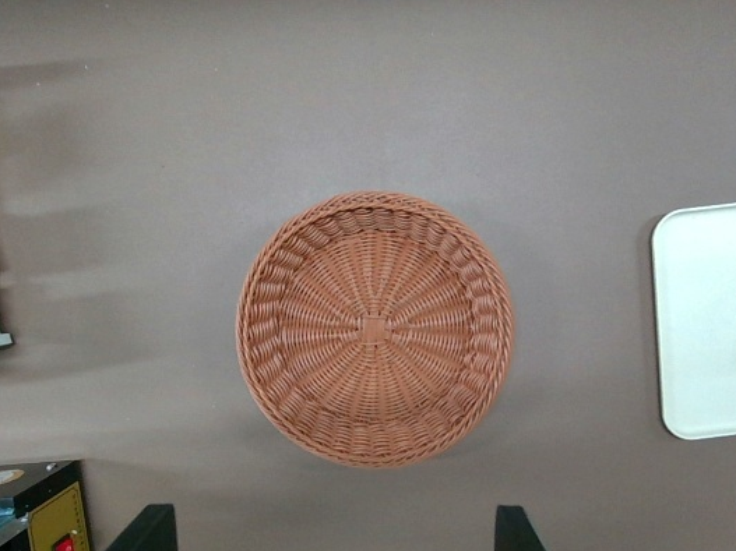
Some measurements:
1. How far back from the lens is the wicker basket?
About 61.2 centimeters.
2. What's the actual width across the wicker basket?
It's about 28.9 centimeters across.
